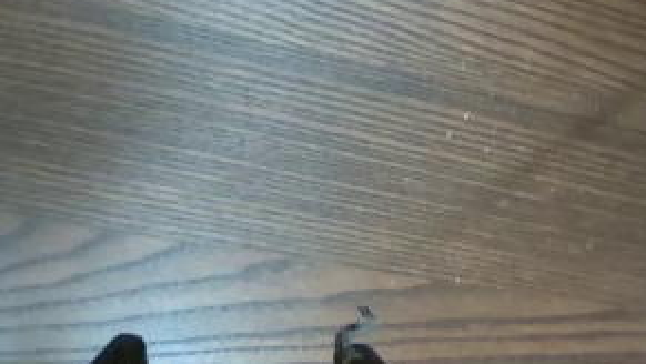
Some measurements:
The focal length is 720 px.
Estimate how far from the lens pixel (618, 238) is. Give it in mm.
369 millimeters
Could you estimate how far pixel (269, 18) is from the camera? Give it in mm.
284 millimeters
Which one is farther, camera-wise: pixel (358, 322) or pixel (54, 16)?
pixel (358, 322)
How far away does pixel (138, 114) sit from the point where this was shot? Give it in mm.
282 millimeters
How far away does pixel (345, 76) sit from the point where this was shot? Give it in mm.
301 millimeters
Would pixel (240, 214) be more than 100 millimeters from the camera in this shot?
yes
